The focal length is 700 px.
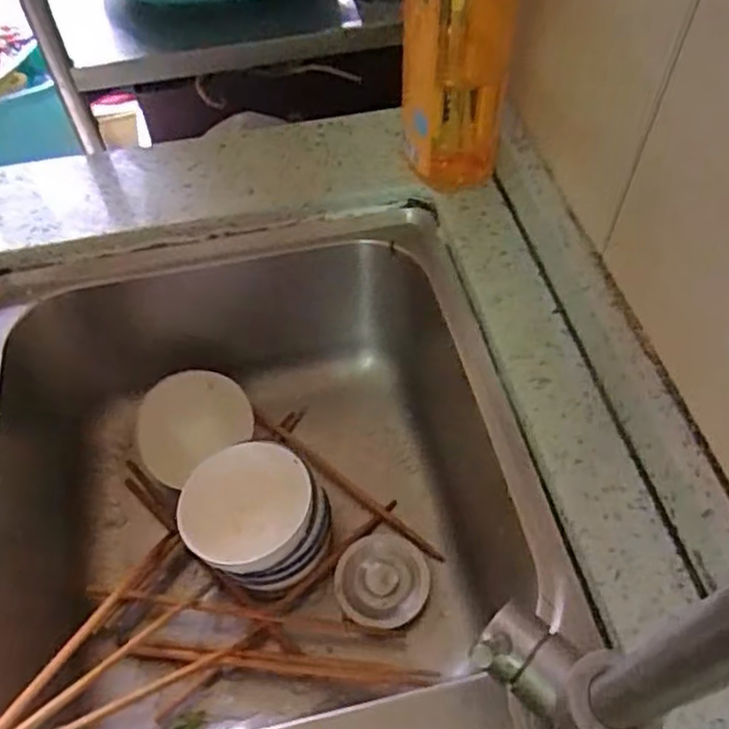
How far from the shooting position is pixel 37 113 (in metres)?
1.397

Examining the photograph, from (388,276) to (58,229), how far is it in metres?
0.299

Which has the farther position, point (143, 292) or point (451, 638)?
point (143, 292)

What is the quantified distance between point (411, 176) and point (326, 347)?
22.3 cm

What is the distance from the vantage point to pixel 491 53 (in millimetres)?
569

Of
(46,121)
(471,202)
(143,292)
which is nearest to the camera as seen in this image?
(471,202)

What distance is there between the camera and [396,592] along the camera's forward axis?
2.021ft

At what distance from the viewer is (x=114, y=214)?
2.001 ft

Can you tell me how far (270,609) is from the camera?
0.626 metres

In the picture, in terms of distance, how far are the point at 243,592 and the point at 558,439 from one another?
0.323 meters

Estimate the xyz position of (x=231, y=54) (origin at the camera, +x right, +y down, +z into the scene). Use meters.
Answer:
(-0.130, -0.304, 0.682)

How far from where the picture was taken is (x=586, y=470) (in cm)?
46.4

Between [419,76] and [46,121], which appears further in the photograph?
[46,121]

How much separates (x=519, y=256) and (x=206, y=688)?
44.8cm

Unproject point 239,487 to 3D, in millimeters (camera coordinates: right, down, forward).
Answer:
(-109, 107, 610)

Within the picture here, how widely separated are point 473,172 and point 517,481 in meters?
0.278

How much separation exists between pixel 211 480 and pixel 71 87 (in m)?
0.407

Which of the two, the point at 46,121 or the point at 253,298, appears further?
the point at 46,121

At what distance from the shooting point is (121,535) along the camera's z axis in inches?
26.80

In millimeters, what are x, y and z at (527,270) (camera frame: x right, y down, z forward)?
(132, -76, 565)

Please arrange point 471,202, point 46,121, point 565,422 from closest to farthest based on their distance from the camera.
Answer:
point 565,422, point 471,202, point 46,121

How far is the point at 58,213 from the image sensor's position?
61.2cm

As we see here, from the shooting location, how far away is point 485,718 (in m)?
0.407
